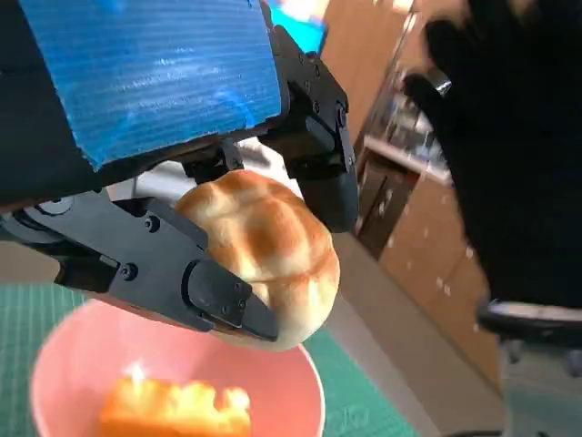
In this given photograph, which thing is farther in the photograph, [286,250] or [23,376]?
[23,376]

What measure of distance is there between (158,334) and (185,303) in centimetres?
24.1

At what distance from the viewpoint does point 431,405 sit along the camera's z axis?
5.463 feet

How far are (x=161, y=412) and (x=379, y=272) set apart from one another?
9.402 feet

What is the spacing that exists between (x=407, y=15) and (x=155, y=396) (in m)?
4.183

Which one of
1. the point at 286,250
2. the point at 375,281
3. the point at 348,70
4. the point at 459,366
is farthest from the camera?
the point at 348,70

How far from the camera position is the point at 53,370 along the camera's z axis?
220 mm

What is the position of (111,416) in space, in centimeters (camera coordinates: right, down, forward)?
(-11.0, 12.0, 21.7)

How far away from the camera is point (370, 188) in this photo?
3.492 metres

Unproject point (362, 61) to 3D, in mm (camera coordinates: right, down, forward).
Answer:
(785, -1723, 3839)

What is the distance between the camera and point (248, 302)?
0.124m

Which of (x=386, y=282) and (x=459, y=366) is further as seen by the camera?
(x=386, y=282)

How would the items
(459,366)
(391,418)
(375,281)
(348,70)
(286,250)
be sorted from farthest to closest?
(348,70)
(375,281)
(459,366)
(391,418)
(286,250)

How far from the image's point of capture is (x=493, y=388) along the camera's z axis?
196.4cm

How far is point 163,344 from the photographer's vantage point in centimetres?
31.7

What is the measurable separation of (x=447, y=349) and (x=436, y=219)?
0.897 meters

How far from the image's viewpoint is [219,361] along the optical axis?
1.091 feet

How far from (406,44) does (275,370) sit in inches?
154.86

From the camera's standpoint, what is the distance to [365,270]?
288.3 centimetres

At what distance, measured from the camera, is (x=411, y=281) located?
2660 millimetres

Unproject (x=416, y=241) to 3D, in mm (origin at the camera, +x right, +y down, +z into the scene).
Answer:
(969, 159, 2714)

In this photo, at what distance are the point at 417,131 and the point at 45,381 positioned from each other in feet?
11.257
